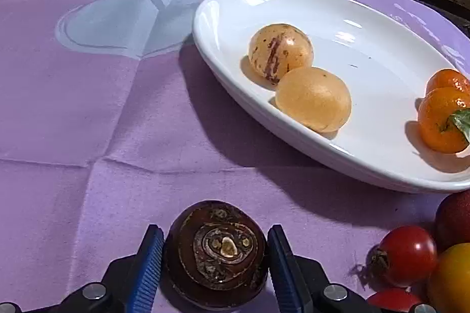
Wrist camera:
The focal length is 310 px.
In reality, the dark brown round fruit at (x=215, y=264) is 3.7 centimetres wide.
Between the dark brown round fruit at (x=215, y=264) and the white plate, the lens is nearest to the dark brown round fruit.
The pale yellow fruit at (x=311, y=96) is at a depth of 15.8 centimetres.
